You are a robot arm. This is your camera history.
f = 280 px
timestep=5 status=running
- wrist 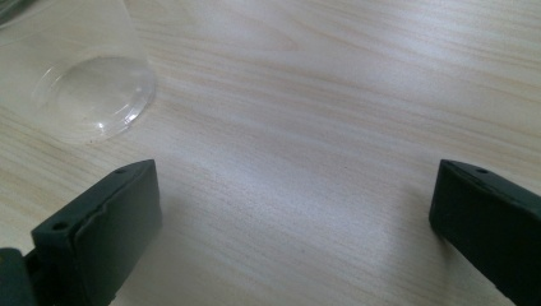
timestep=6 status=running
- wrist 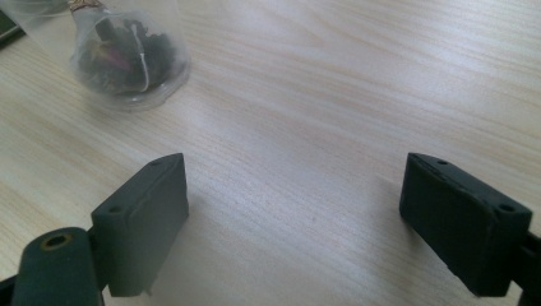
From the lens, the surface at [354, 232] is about 10.4 centimeters away.
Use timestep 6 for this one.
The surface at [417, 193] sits 8.2 centimeters from the camera.
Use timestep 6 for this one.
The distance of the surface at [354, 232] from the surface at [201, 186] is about 6.2 centimeters.
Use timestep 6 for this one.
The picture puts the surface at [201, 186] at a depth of 11.2 centimeters.
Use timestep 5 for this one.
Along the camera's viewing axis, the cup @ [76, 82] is 12.0 centimeters out.
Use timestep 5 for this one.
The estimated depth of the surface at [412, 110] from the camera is 12.2 centimeters.
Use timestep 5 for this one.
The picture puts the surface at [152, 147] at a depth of 11.4 centimeters.
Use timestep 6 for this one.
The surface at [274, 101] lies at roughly 13.3 centimeters from the camera.
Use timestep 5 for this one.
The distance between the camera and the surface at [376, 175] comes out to 10.8 centimeters.
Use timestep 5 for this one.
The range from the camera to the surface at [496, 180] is 6.9 centimeters.
